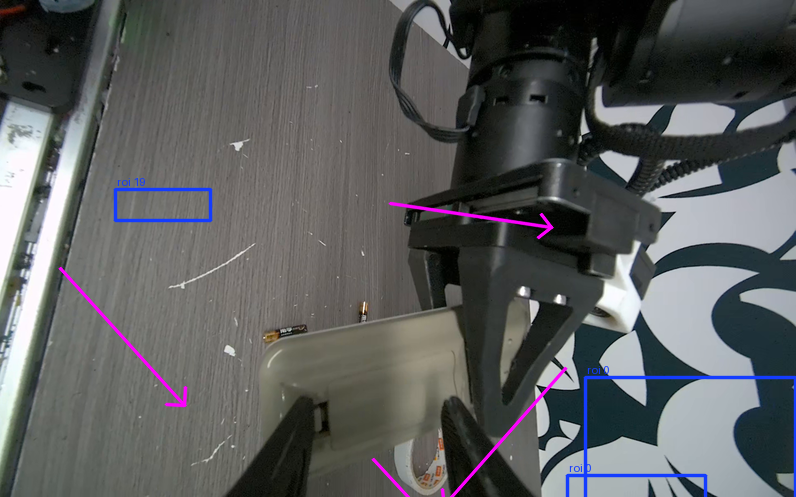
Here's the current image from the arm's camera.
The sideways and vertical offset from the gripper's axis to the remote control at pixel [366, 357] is 0.4 cm left and 0.6 cm up.
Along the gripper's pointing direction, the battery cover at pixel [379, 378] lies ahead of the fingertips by 1.3 cm.
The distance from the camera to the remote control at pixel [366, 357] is 10.6 cm.
